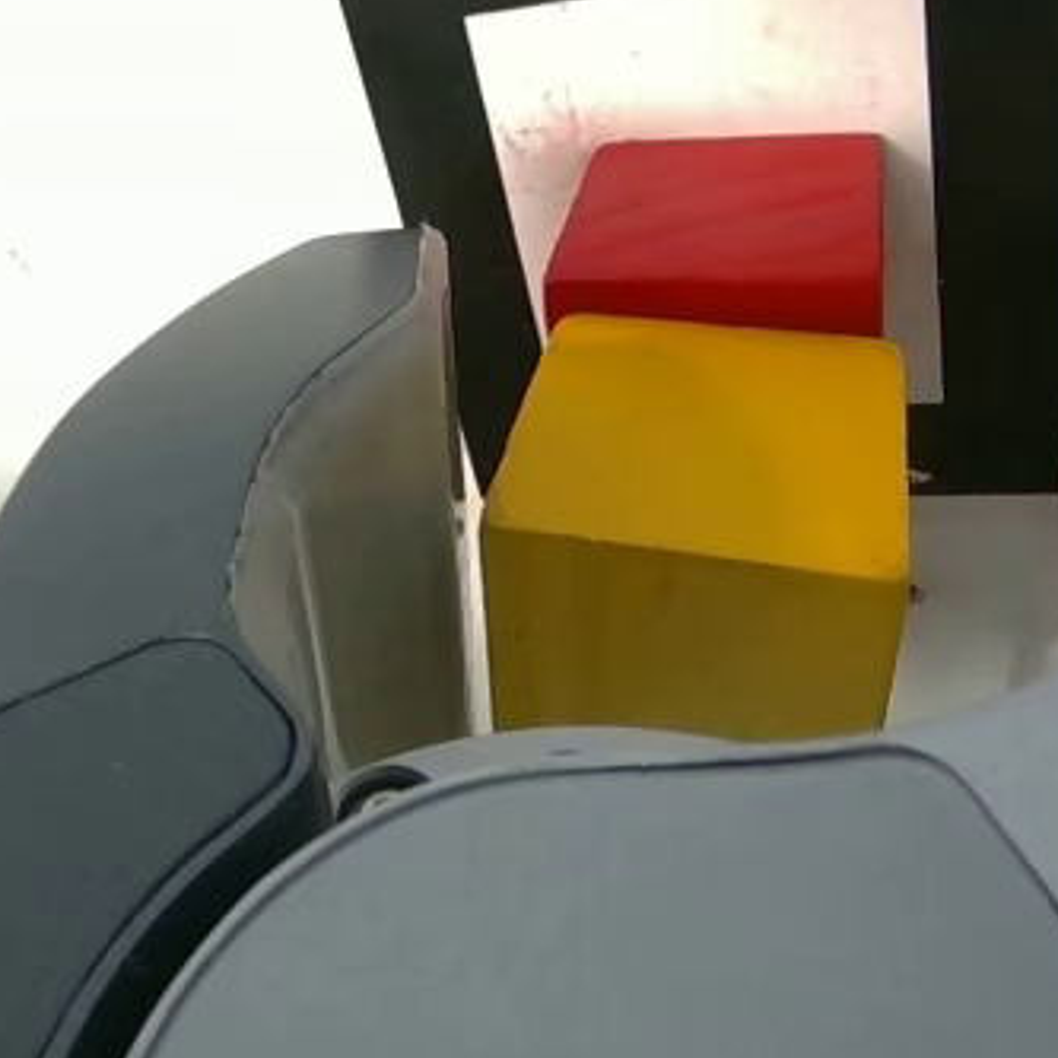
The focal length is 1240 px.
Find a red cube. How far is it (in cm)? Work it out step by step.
Pixel: (703, 230)
Opposite edges: (560, 235), (881, 235)
Size in pixels = 881 - 560 = 321 px
True size ≈ 3.9 cm
Depth = focal length * true size / size in pixels = 1240 * 3.9 / 321 = 15.1 cm
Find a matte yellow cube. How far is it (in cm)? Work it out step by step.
Pixel: (697, 529)
Opposite edges: (484, 517), (906, 540)
Size in pixels = sqrt((906 - 484)^2 + (540 - 517)^2) = 423 px
True size ≈ 3.9 cm
Depth = focal length * true size / size in pixels = 1240 * 3.9 / 423 = 11.4 cm
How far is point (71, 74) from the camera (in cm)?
20.3
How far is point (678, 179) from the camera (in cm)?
16.8
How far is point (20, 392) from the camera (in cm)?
24.8
